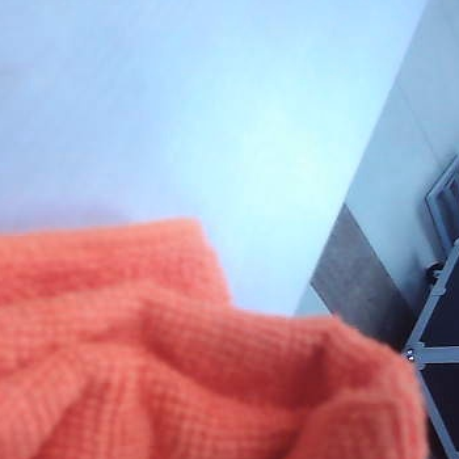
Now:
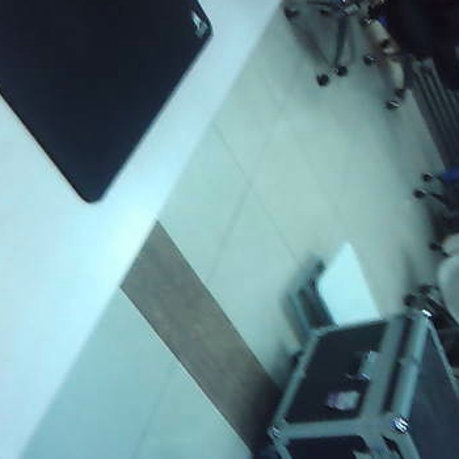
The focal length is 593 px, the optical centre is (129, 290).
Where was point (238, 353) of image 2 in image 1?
[365, 264]
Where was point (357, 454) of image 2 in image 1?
out of view
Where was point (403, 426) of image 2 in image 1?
out of view
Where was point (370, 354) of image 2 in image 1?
out of view
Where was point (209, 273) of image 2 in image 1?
hidden
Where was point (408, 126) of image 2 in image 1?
out of view
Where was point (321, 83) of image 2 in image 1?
out of view
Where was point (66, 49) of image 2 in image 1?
out of view
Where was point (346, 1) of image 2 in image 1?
out of view
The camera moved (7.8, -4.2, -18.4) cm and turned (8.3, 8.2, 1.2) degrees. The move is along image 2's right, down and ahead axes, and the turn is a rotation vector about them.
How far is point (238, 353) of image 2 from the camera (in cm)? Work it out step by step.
In image 1: (365, 264)
Lens distortion: small
With the camera's turn undone = (365, 264) rotated by (-8.3, -8.2, -1.2) degrees = (272, 346)
Shift in x = 272 − 238 = 34 px
Pixels from centre = 272 − 129 = 143 px
Depth = (focal length × move right − pixels from centre × move ahead) ÷ shift = (593 × 7.8 − 143 × (-18.4)) ÷ 34 = (4625.4 − (-2631.2)) ÷ 34 = 7256.6 ÷ 34 = 213.4 cm
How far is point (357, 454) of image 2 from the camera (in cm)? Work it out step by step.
In image 1: out of view, so can't triangulate
Depth by eye ≈ 175.8 cm
